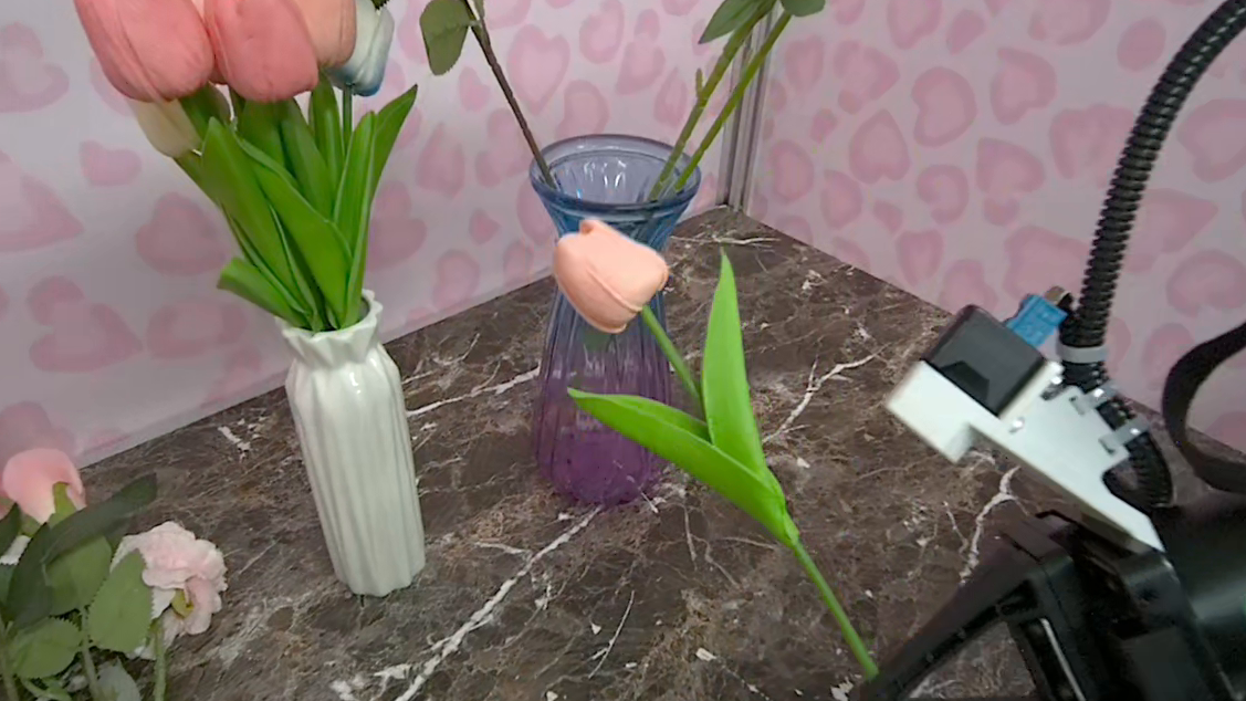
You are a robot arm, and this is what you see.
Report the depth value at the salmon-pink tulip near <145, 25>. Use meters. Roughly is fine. 0.24 m.
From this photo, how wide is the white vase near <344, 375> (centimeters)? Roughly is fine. 6 cm.
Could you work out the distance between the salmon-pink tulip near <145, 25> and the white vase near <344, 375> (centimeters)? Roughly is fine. 17 cm.
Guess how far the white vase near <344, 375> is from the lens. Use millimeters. 381 mm.
